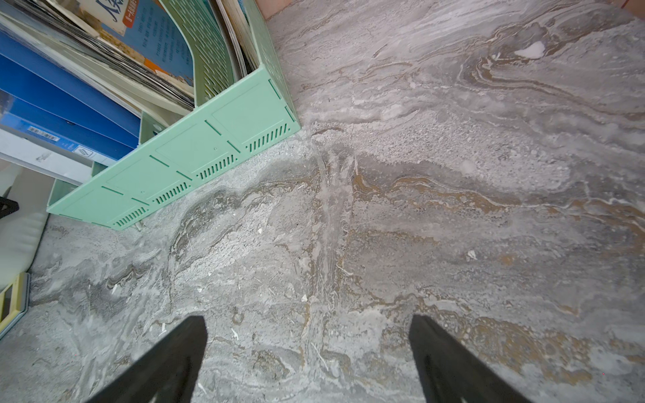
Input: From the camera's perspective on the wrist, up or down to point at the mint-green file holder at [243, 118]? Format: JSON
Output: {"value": "up"}
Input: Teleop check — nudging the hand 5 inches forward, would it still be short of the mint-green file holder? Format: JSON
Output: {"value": true}
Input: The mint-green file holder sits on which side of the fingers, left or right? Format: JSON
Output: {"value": "left"}
